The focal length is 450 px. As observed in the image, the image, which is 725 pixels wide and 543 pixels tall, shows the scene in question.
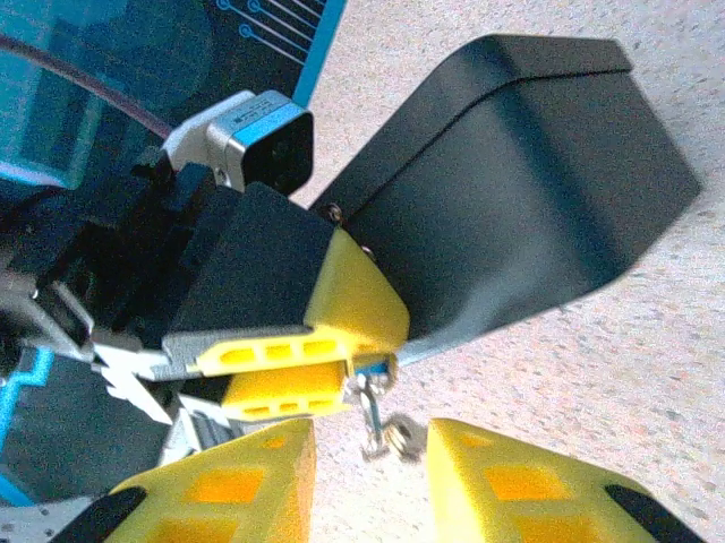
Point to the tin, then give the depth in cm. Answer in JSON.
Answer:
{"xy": [510, 192], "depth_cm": 11.5}

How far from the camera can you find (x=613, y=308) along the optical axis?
22.5 cm

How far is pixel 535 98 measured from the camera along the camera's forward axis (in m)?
0.12

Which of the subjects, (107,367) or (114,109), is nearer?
(107,367)

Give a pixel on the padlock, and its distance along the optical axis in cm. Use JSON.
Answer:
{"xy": [372, 410], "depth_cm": 14.9}

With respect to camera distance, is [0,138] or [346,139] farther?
[0,138]

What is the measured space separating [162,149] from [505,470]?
0.13 meters

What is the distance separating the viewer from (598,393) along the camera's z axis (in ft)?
0.72

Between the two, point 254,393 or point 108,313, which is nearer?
point 108,313

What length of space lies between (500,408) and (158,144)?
22.71 inches

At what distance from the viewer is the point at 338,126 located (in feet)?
1.71

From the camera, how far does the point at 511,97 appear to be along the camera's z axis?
0.12m

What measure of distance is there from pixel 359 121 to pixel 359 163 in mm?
357

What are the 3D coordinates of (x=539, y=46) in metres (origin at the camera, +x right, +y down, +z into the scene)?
(0.052, -0.068, 0.129)

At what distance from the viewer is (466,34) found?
1.217ft

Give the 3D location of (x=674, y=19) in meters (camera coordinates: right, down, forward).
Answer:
(0.166, -0.137, 0.235)

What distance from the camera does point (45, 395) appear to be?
0.64 m

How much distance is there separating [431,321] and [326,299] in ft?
0.13

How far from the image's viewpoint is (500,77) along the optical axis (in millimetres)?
115
